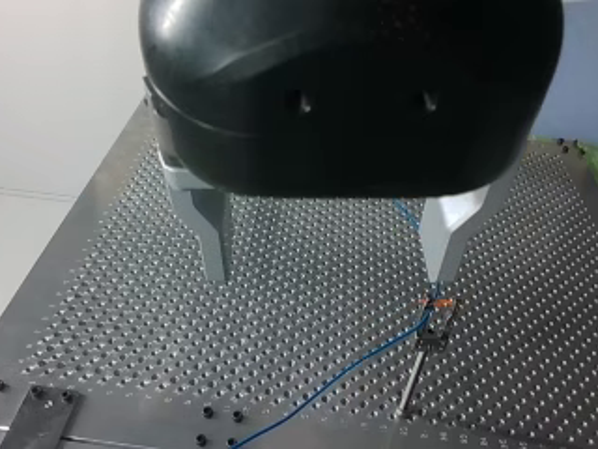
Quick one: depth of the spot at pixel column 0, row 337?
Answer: 612 millimetres
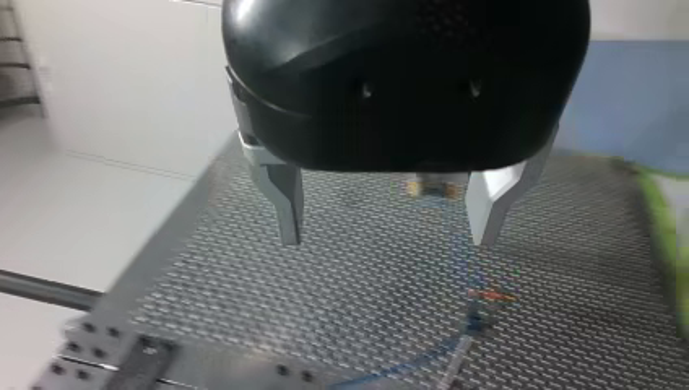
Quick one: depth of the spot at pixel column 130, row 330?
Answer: 603 millimetres
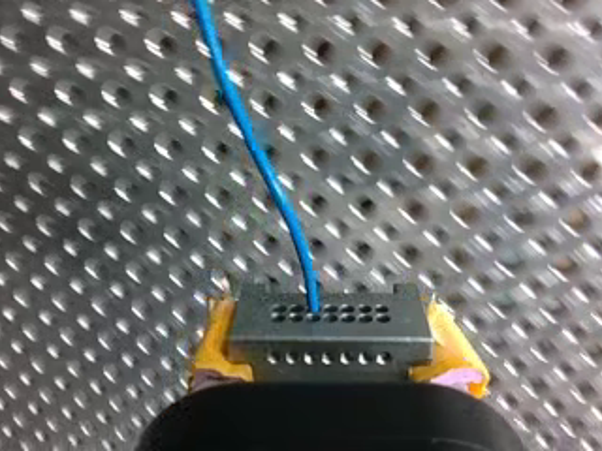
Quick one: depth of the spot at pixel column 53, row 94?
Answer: 234 millimetres
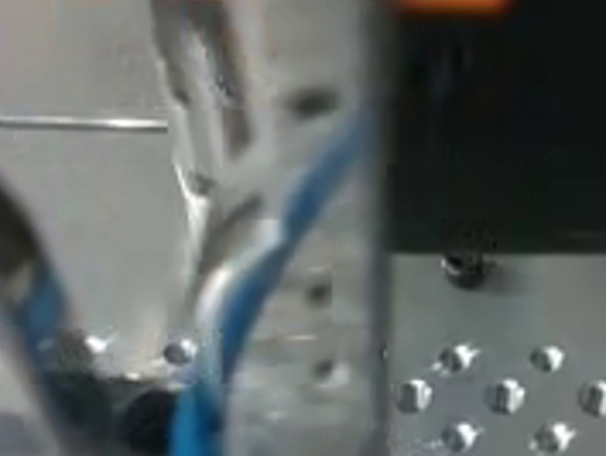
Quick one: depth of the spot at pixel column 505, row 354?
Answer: 223 millimetres
